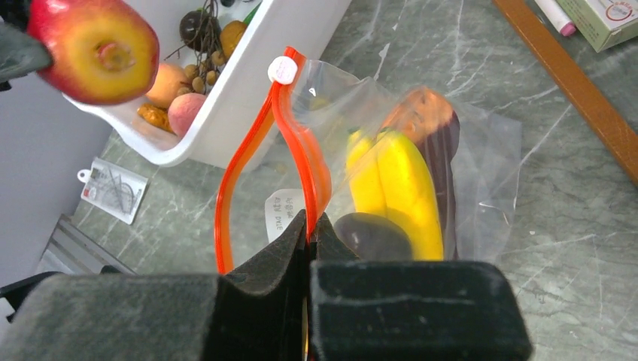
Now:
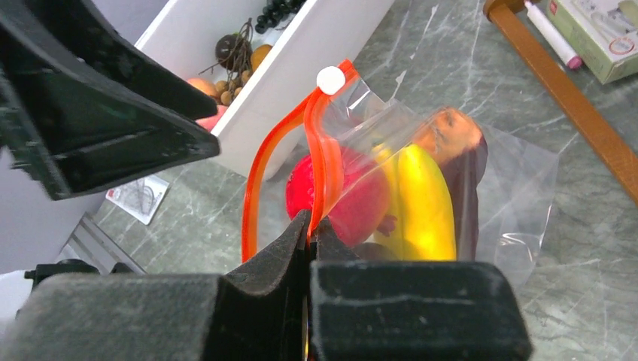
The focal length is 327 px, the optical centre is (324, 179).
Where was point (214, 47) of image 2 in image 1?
[178, 26]
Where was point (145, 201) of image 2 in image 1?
[125, 200]
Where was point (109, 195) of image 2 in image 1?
[84, 195]
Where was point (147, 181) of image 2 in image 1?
[123, 178]
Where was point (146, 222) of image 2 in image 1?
[129, 222]
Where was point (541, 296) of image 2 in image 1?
[538, 274]
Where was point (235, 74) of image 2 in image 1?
[204, 55]
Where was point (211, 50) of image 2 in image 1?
[174, 30]
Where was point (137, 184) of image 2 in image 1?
[113, 182]
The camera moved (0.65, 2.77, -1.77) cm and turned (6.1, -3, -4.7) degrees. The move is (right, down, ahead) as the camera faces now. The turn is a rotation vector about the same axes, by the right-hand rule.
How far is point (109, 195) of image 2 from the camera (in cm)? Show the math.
Match in image 1: (84, 195)
Lens distortion: small
Corrected for the turn = (84, 195) rotated by (-6.1, 3, 4.7) degrees = (106, 210)
Disparity in y = 210 - 195 = 15 px
Pixels from centre = 210 - 179 = 31 px
Depth = (focal length × move down - pixels from centre × move ahead) / disparity = (327 × 2.77 - 31 × (-1.77)) / 15 = (905.79 - (-54.87)) / 15 = 960.66 / 15 = 64.0 cm
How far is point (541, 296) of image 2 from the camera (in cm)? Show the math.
Match in image 1: (538, 274)
Lens distortion: small
Corrected for the turn = (538, 274) rotated by (-6.1, 3, 4.7) degrees = (562, 337)
Disparity in y = 337 - 296 = 41 px
Pixels from centre = 337 - 179 = 158 px
Depth = (focal length × move down - pixels from centre × move ahead) / disparity = (327 × 2.77 - 158 × (-1.77)) / 41 = (905.79 - (-279.66)) / 41 = 1185.45 / 41 = 28.9 cm
